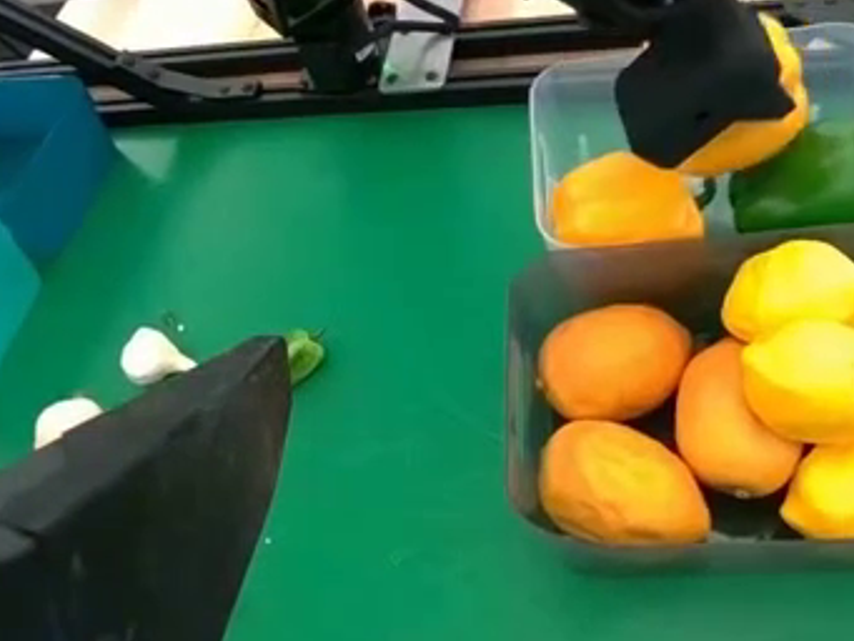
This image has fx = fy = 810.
Query: What do the fingertips have to move, sideways, up/down and forward/back, to reach the yellow bell pepper at (842, 504)? (Unit: cm) Positive means right and up and forward.
Result: (14.2, -17.0, 18.3)
